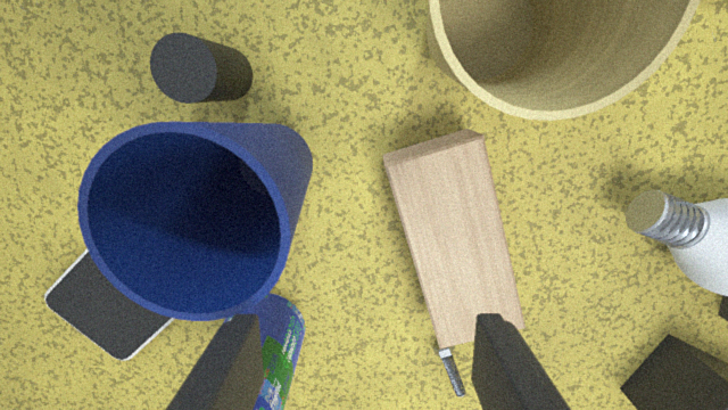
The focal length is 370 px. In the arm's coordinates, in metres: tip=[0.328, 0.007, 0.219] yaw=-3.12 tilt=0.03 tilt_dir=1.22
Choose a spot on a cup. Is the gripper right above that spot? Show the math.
Cup: pixel (195, 213)
Where the gripper would land: (369, 213)
Offset right in the picture ≈ -0.081 m
Offset up in the picture ≈ 0.021 m
Picture right, in the arm's axes = (cos(yaw), sin(yaw)) = (cos(-3.12), sin(-3.12)) = (-1.000, -0.022)
Picture up, in the arm's axes = (-sin(yaw), cos(yaw)) = (0.022, -1.000)
Move = offset right · picture right + offset up · picture up = -0.081 · (-1.000, -0.022) + 0.021 · (0.022, -1.000) = (0.081, -0.019) m
Target = tip + move = (0.328, 0.007) + (0.081, -0.019) = (0.409, -0.012) m
Distance to move = √(0.081² + (-0.019)²) = 0.083 m
Lined up (within 0.02 m)? 0.083 ≥ 0.02, so no
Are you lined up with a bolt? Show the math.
Bolt: pixel (451, 368)
Where the gripper would land: (369, 213)
Offset right in the picture ≈ 0.057 m
Offset up in the picture ≈ -0.109 m
Picture right, in the arm's axes = (cos(yaw), sin(yaw)) = (cos(-3.12), sin(-3.12)) = (-1.000, -0.022)
Picture up, in the arm's axes = (-sin(yaw), cos(yaw)) = (0.022, -1.000)
Move = offset right · picture right + offset up · picture up = 0.057 · (-1.000, -0.022) + (-0.109) · (0.022, -1.000) = (-0.059, 0.108) m
Target = tip + move = (0.328, 0.007) + (-0.059, 0.108) = (0.269, 0.115) m
Distance to move = √((-0.059)² + 0.108²) = 0.123 m
Lined up (within 0.02 m)? 0.123 ≥ 0.02, so no
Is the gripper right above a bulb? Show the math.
Bulb: pixel (686, 234)
Where the gripper would land: (369, 213)
Offset right in the picture ≈ 0.165 m
Offset up in the picture ≈ 0.002 m
Picture right, in the arm's axes = (cos(yaw), sin(yaw)) = (cos(-3.12), sin(-3.12)) = (-1.000, -0.022)
Picture up, in the arm's axes = (-sin(yaw), cos(yaw)) = (0.022, -1.000)
Move = offset right · picture right + offset up · picture up = 0.165 · (-1.000, -0.022) + 0.002 · (0.022, -1.000) = (-0.165, -0.006) m
Target = tip + move = (0.328, 0.007) + (-0.165, -0.006) = (0.163, 0.001) m
Distance to move = √((-0.165)² + (-0.006)²) = 0.165 m
Lined up (within 0.02 m)? 0.165 ≥ 0.02, so no
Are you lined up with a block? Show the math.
Block: pixel (455, 232)
Where the gripper would land: (369, 213)
Offset right in the picture ≈ 0.047 m
Offset up in the picture ≈ 0.001 m
Picture right, in the arm's axes = (cos(yaw), sin(yaw)) = (cos(-3.12), sin(-3.12)) = (-1.000, -0.022)
Picture up, in the arm's axes = (-sin(yaw), cos(yaw)) = (0.022, -1.000)
Move = offset right · picture right + offset up · picture up = 0.047 · (-1.000, -0.022) + 0.001 · (0.022, -1.000) = (-0.047, -0.002) m
Target = tip + move = (0.328, 0.007) + (-0.047, -0.002) = (0.281, 0.005) m
Distance to move = √((-0.047)² + (-0.002)²) = 0.047 m
Lined up (within 0.02 m)? 0.047 ≥ 0.02, so no
